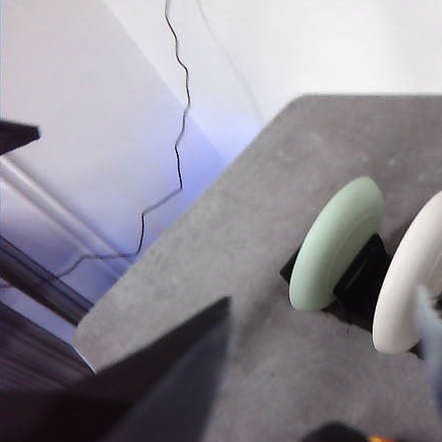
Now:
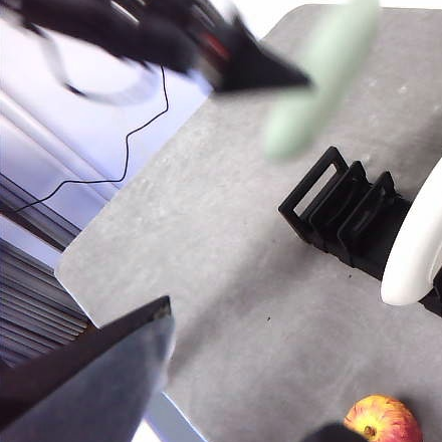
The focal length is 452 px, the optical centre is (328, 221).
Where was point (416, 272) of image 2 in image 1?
[401, 316]
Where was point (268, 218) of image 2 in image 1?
[272, 281]
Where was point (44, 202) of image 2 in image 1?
[61, 278]
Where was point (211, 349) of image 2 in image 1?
[218, 406]
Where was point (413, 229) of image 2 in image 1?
[395, 276]
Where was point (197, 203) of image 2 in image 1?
[207, 270]
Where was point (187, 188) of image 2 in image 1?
[198, 257]
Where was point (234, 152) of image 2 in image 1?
[241, 223]
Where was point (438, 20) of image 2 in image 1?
[421, 103]
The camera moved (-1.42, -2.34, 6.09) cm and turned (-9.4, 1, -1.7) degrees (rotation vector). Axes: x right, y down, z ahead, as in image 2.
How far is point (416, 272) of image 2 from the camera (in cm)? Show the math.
Same point in image 1: (401, 316)
Lens distortion: small
Without the rotation = (401, 316) rotated by (9.4, -1, 1.7) degrees = (390, 242)
Parallax in y = 242 - 272 = -30 px
Pixels from centre = 242 - 221 = 21 px
Depth = (focal length * move down - pixels from centre * move ahead) / parallax = (452 * (-2.34) - 21 * 6.09) / (-30) = (-1057.68 - 127.89) / (-30) = -1185.57 / (-30) = 39.5 cm
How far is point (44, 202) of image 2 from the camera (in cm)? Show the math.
Same point in image 1: (61, 278)
Lens distortion: small
Without the rotation = (61, 278) rotated by (9.4, -1, 1.7) degrees = (51, 196)
Parallax in x = 51 - 44 = 7 px, too small to triangulate
Depth ≈ 142.3 cm
